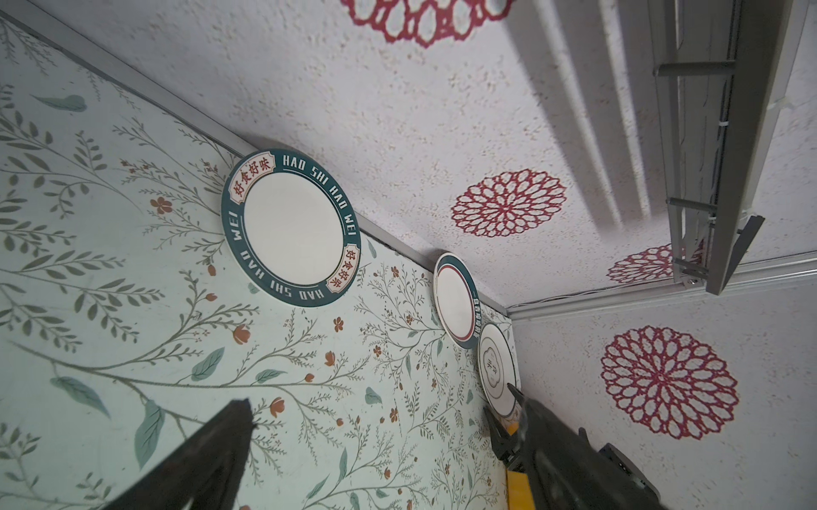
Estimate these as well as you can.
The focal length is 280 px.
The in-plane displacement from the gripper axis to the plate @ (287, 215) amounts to 4.3 inches left and 1.0 inches down.
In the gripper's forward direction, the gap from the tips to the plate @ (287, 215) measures 10.2 inches.
